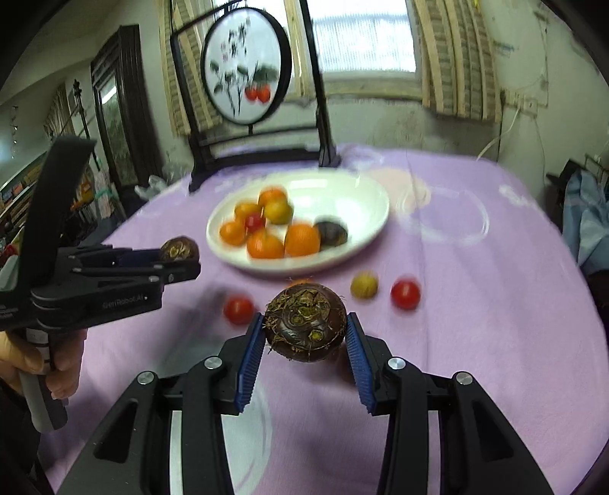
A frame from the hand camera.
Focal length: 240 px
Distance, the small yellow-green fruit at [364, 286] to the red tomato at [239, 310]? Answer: 4.7 inches.
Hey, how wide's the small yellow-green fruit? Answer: 1.1 inches.
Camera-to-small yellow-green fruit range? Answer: 8.5 inches.
